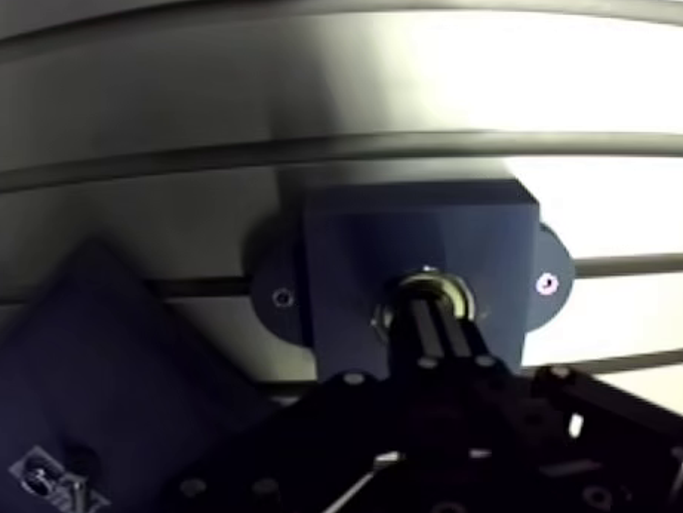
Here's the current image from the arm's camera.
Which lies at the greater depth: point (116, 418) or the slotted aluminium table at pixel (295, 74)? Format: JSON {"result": "point (116, 418)"}
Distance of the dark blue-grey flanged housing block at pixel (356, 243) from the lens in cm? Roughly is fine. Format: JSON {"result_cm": 17}
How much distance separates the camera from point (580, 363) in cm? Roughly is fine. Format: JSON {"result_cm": 23}
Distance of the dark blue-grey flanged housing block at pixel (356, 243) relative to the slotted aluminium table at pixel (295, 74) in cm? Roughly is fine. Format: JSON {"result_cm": 6}
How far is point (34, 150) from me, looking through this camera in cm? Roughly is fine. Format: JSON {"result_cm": 18}
